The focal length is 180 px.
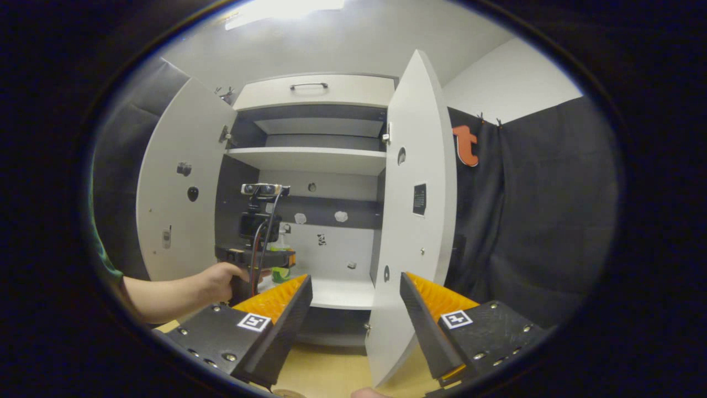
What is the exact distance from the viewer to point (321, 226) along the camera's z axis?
2.211 ft

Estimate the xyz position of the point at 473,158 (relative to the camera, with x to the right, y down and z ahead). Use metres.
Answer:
(0.647, -0.274, 0.777)

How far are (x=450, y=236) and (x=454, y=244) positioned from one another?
2.588 feet

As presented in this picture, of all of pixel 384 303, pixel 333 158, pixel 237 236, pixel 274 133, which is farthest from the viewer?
pixel 274 133

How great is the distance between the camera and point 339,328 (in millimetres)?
505

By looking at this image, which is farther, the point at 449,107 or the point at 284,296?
the point at 449,107

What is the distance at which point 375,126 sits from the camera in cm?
55.4

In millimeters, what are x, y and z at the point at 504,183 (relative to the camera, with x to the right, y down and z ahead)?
(893, -133, 769)

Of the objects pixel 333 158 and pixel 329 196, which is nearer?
pixel 333 158

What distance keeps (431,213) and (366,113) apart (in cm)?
42.5

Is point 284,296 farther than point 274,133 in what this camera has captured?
No

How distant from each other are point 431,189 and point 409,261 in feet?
0.364

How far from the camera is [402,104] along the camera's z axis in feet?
0.921

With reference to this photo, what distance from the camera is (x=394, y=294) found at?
0.250 m

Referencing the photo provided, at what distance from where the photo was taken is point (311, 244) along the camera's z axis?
0.669 m

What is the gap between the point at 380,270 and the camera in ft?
1.196

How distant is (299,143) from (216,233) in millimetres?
500

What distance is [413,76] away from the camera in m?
0.210

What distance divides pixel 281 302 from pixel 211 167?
1.453 feet

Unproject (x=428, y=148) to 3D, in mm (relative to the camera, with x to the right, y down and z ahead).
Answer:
(88, -74, 186)

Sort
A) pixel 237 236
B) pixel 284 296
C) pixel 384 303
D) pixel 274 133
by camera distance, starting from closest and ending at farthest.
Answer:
1. pixel 284 296
2. pixel 384 303
3. pixel 237 236
4. pixel 274 133

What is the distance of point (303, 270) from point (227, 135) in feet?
2.043

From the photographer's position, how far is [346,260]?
2.218ft
